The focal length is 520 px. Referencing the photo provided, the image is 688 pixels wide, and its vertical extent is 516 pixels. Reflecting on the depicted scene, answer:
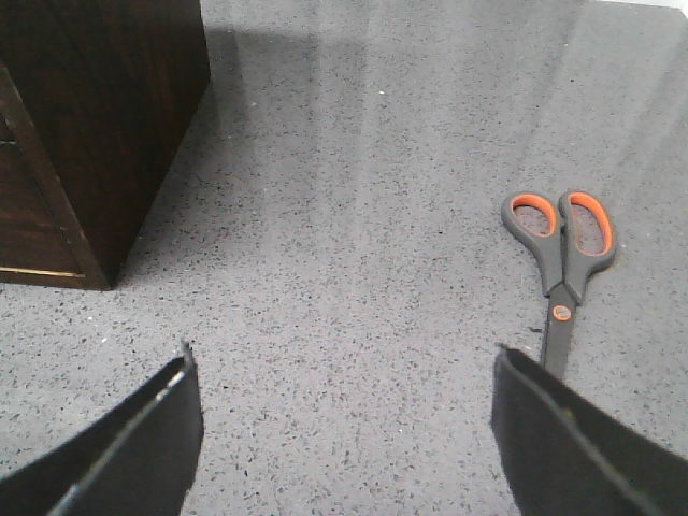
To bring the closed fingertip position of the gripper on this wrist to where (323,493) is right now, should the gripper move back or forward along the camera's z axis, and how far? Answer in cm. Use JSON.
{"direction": "forward", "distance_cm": 14.0}

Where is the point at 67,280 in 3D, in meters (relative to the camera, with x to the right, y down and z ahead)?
(-0.170, 0.020, 0.321)

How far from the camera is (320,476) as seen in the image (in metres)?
0.26

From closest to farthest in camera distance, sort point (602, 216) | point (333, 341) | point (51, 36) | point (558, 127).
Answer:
point (51, 36), point (333, 341), point (602, 216), point (558, 127)

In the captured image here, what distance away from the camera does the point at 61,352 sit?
301mm

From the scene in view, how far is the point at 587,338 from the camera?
323 millimetres

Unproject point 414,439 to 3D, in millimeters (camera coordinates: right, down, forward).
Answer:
(35, 101, 277)

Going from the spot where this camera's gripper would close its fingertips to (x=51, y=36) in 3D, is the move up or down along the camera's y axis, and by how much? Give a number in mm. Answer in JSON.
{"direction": "up", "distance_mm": 128}

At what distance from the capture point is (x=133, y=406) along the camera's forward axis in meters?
0.09

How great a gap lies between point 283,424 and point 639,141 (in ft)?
1.25

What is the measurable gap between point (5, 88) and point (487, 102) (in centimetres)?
38.4

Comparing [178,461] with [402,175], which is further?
[402,175]

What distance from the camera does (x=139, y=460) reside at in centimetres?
8.4

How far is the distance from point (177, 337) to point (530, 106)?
36.6cm

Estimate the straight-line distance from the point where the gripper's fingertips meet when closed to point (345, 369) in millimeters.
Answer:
188

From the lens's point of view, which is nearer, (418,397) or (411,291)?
(418,397)

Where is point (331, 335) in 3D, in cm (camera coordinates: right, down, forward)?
(-1.0, 5.4, 31.5)

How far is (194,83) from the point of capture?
1.460 feet

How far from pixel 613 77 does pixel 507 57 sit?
103 millimetres

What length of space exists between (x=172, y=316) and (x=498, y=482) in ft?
0.67

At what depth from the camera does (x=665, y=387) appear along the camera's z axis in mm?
303

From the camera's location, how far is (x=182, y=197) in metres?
0.39

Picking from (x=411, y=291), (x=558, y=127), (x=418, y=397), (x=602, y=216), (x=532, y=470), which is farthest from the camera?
(x=558, y=127)

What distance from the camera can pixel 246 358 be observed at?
11.94 inches

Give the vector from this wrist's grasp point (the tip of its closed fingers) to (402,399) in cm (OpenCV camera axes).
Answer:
(2.9, 5.3, 17.4)

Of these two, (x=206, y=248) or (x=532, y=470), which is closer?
(x=532, y=470)

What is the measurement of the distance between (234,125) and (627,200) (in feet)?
1.05
